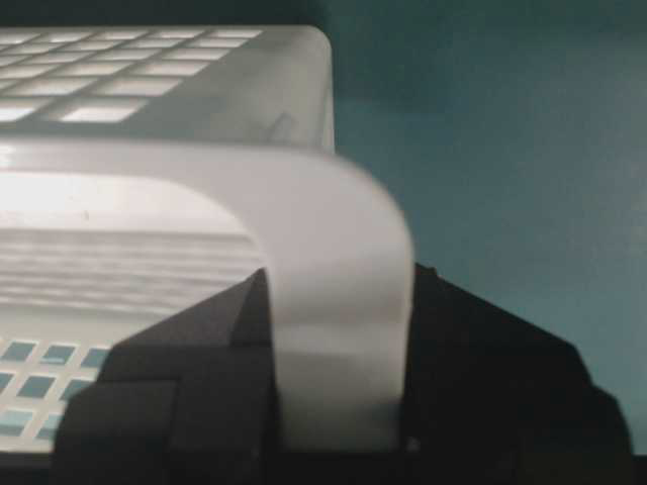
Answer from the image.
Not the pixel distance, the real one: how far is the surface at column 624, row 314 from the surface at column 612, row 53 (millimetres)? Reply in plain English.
86 millimetres
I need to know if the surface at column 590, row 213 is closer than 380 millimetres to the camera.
yep
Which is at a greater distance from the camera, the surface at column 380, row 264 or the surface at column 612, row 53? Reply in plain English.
It's the surface at column 612, row 53.
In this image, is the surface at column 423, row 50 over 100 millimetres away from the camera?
yep
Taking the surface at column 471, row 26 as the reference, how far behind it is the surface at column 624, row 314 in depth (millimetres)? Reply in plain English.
It's 40 millimetres deeper.
